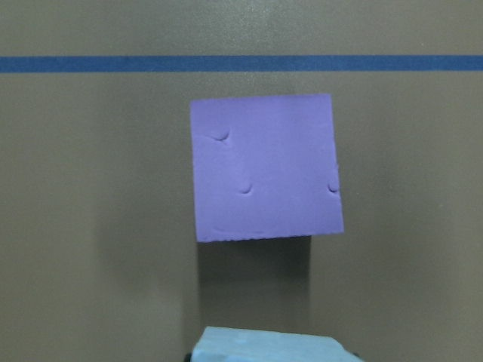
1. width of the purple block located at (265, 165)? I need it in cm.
Around 6.1 centimetres
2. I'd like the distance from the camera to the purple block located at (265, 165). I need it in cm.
Around 14.7 centimetres
